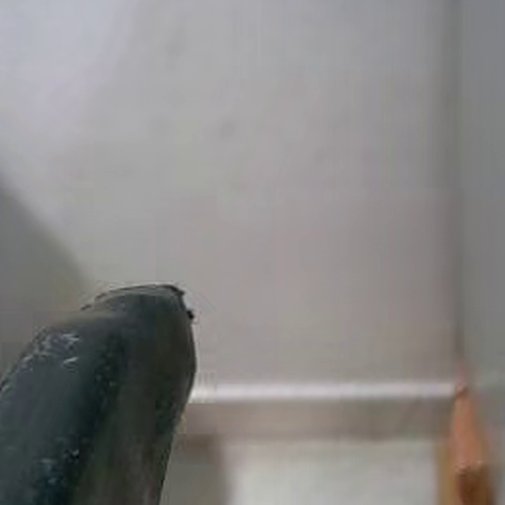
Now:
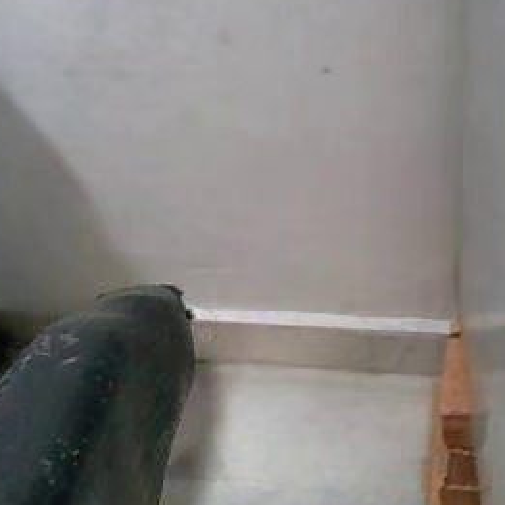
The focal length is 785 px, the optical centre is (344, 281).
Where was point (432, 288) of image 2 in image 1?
[433, 352]
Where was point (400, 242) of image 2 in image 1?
[397, 310]
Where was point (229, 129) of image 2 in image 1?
[231, 215]
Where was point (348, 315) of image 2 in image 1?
[349, 384]
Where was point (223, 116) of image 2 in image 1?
[225, 203]
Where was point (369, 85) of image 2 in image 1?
[363, 166]
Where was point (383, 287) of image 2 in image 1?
[382, 354]
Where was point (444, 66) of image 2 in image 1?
[432, 145]
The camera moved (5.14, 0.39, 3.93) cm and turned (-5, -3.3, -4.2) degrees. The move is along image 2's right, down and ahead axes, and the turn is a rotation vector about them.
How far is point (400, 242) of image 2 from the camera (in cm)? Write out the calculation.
Same point in image 1: (397, 310)
Lens distortion: small
Without the rotation = (397, 310) rotated by (5, 3.3, 4.2) degrees = (443, 247)
Shift in x = 443 - 400 = 43 px
Pixels from centre = 443 - 344 = 99 px
Depth = (focal length * move right - pixels from centre * move ahead) / shift = (785 * 5.14 - 99 * 3.93) / 43 = (4034.9 - 389.07) / 43 = 3645.83 / 43 = 84.8 cm
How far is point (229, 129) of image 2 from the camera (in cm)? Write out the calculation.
Same point in image 1: (231, 215)
Lens distortion: small
Without the rotation = (231, 215) rotated by (5, 3.3, 4.2) degrees = (283, 139)
Shift in x = 283 - 229 = 54 px
Pixels from centre = 283 - 344 = -61 px
Depth = (focal length * move right - pixels from centre * move ahead) / shift = (785 * 5.14 - (-61) * 3.93) / 54 = (4034.9 - (-239.73)) / 54 = 4274.63 / 54 = 79.2 cm
